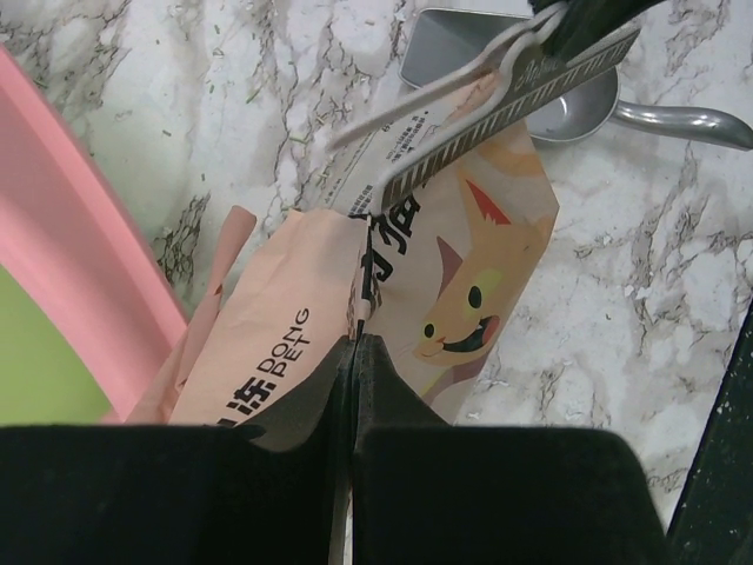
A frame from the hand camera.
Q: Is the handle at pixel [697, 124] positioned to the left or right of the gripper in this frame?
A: Right.
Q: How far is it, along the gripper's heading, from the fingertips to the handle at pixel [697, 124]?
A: Approx. 18 cm.
